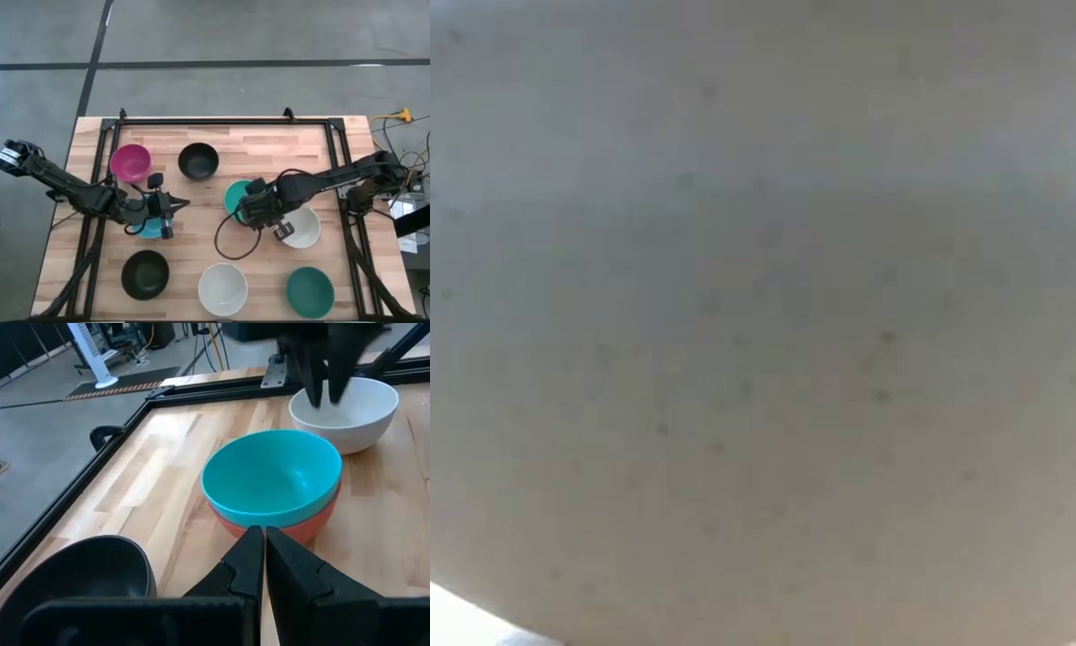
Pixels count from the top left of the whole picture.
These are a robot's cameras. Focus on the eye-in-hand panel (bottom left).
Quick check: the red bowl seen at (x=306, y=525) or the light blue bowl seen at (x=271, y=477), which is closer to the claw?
the red bowl
